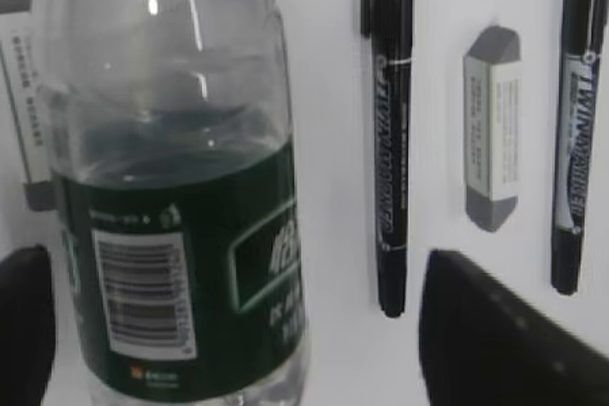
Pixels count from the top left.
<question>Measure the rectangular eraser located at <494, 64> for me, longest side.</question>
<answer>~6.7 centimeters</answer>
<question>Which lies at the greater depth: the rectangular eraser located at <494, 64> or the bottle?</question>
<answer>the rectangular eraser</answer>
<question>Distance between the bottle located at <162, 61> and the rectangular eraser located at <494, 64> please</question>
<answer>~11.4 centimeters</answer>
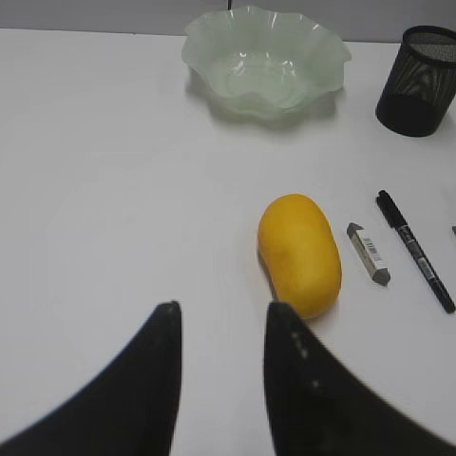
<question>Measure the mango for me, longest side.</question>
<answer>~10.6 centimeters</answer>
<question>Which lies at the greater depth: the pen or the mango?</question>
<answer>the pen</answer>
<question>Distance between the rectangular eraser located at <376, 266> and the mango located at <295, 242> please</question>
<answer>~8.9 centimeters</answer>
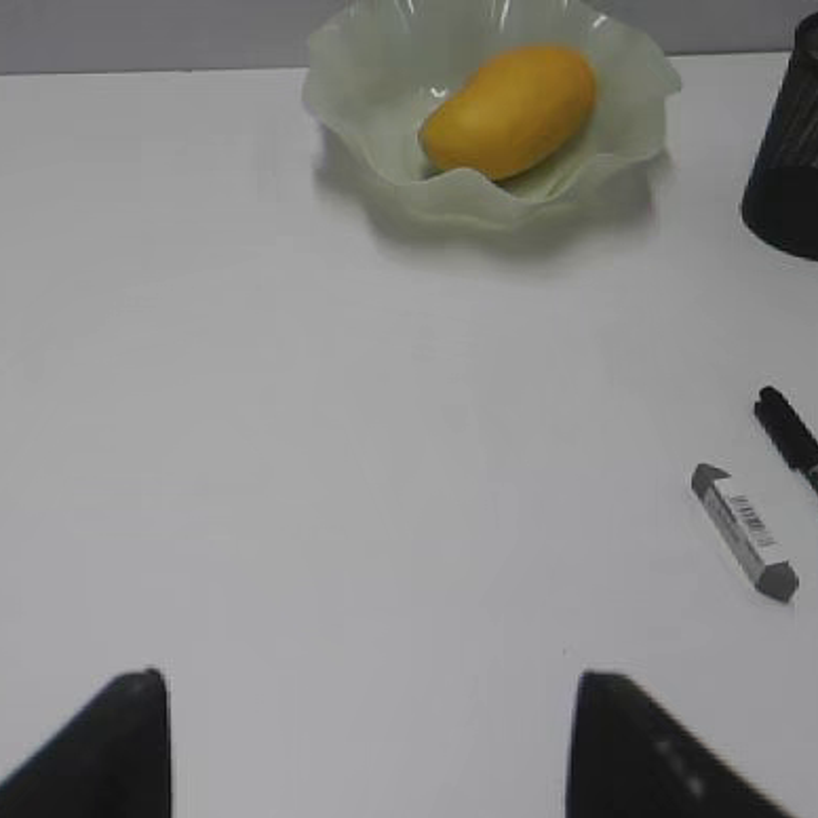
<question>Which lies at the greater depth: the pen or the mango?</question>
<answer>the mango</answer>
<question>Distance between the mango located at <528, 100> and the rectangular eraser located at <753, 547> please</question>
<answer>~28.1 centimeters</answer>
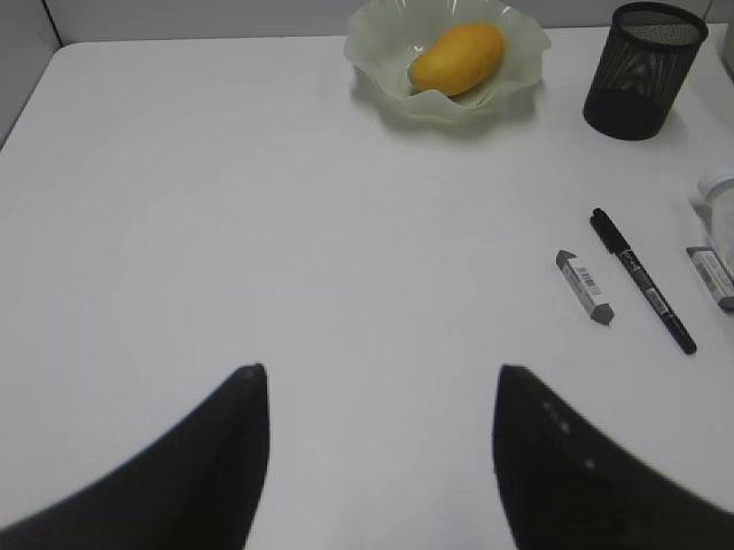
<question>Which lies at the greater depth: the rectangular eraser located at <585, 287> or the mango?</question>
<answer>the mango</answer>
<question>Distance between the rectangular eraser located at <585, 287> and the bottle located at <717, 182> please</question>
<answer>~15.1 centimeters</answer>
